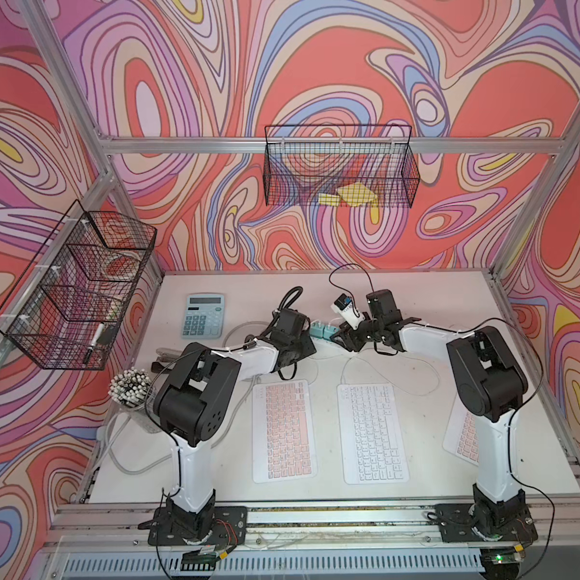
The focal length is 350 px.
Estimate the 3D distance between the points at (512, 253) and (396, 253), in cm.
38.0
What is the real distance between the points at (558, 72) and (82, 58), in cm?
107.1
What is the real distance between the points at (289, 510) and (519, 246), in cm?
103.5
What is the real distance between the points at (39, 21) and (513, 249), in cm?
134.8
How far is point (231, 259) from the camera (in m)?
1.23
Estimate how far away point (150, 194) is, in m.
1.03
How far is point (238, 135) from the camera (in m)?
0.92
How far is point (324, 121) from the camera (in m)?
0.90
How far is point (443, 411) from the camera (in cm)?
91.3
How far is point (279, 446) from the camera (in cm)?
86.0
